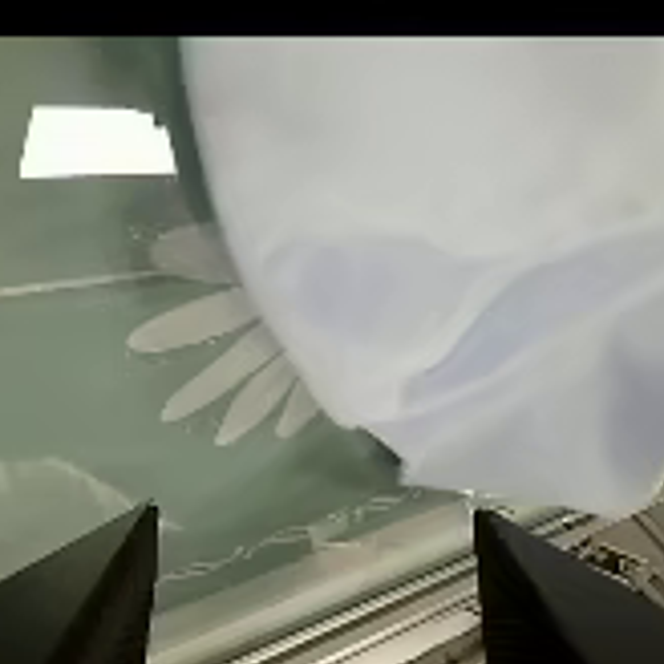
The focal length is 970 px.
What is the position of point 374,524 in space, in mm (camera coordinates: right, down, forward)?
(15, 66, 329)

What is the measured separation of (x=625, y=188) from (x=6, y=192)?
0.16 m

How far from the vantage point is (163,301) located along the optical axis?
188mm

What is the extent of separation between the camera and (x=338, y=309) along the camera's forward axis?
0.22m

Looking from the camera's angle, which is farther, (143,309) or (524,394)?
(524,394)

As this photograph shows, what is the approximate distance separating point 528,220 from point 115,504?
12.1 centimetres

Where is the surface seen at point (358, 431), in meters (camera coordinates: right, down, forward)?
(0.007, 0.028, 0.273)

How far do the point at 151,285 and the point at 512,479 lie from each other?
0.22m

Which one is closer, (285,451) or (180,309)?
(180,309)

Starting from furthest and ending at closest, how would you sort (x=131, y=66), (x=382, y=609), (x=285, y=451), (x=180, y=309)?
(x=382, y=609), (x=285, y=451), (x=180, y=309), (x=131, y=66)

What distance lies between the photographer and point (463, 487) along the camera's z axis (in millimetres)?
346

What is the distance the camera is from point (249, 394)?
226 mm

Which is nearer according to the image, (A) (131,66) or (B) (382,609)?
(A) (131,66)

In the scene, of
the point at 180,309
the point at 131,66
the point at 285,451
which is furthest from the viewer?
the point at 285,451

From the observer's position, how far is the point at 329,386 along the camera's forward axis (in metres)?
0.24

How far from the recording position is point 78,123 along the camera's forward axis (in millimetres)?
149

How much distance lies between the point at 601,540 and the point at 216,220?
336 millimetres

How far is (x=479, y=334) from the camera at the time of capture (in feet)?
0.88

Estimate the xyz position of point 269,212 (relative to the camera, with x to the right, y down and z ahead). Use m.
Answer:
(-0.012, -0.022, 0.184)

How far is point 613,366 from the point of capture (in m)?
0.34

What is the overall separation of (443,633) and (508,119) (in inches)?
11.74

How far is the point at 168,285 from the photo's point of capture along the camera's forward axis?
0.608 ft
